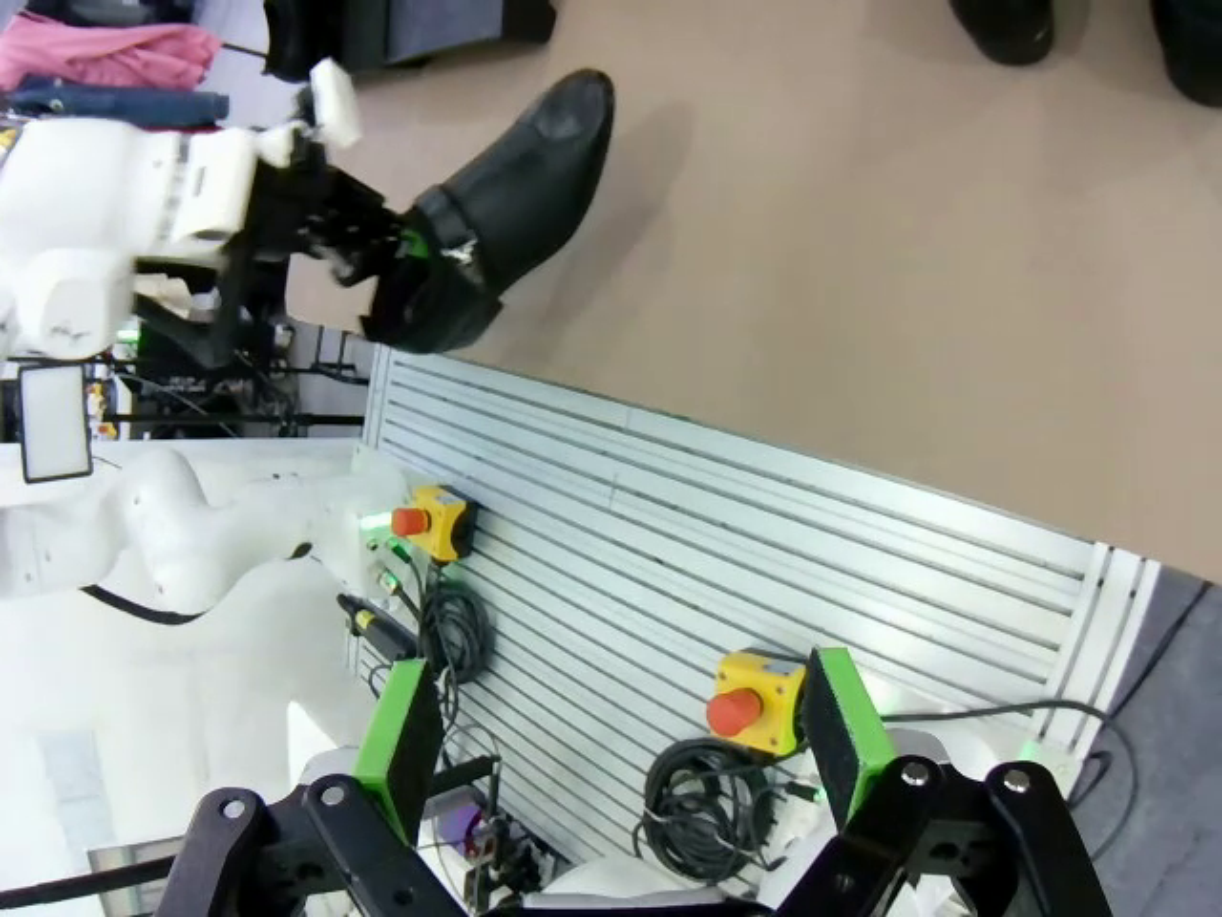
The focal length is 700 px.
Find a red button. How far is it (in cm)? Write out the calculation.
Location: (732, 711)
Edges: (708, 724), (758, 699)
Apparent span = sqrt((758 - 708)^2 + (724 - 699)^2) = 56 px
True span: about 4.7 cm
Distance = focal length * true span / apparent span = 700 * 4.7 / 56 = 58.8 cm
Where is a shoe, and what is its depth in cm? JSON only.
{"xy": [1012, 29], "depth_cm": 30.4}
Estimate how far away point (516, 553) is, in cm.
85.8
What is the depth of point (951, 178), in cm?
38.1
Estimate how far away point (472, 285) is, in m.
0.513
